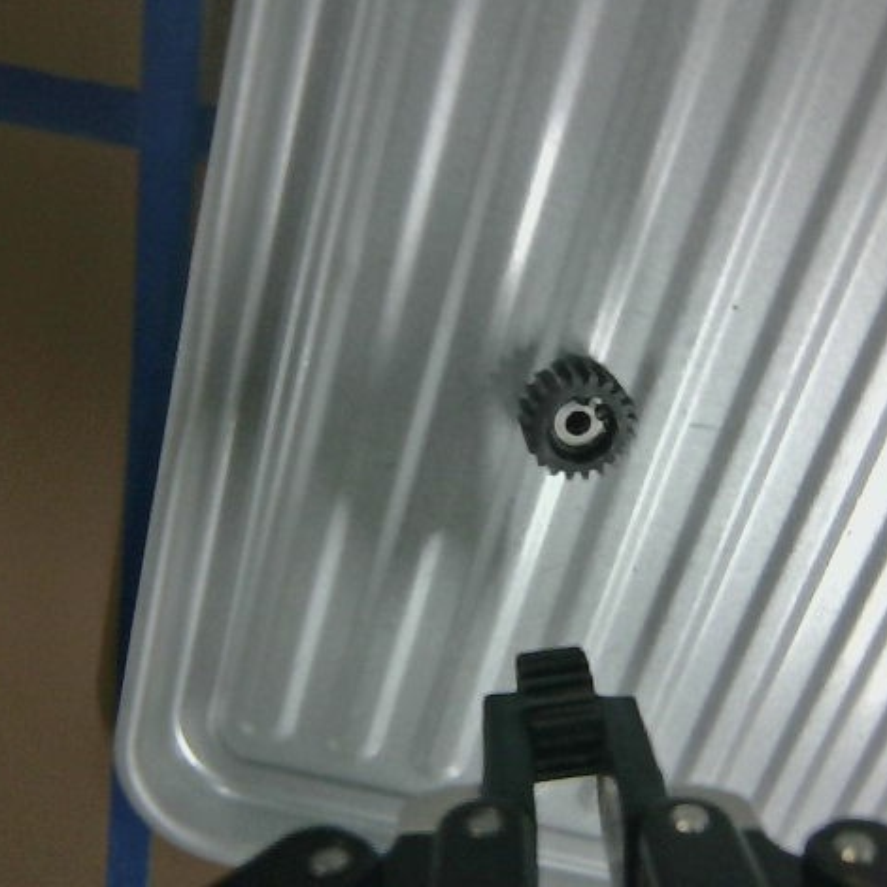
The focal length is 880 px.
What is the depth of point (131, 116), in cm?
15.5
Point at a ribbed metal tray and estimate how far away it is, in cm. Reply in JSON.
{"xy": [801, 206], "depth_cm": 16.0}
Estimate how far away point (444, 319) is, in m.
0.167
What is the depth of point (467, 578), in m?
0.186
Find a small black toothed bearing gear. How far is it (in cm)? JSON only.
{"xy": [578, 414], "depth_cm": 16.5}
